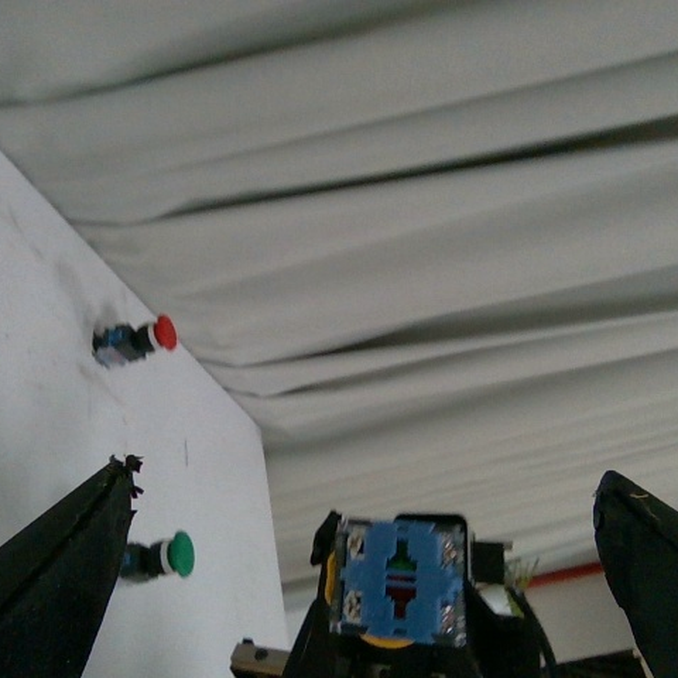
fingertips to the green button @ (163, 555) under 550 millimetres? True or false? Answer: true
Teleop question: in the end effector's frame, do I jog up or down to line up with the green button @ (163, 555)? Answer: down
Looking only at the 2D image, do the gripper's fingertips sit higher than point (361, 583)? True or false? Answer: true
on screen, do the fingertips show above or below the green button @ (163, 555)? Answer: above
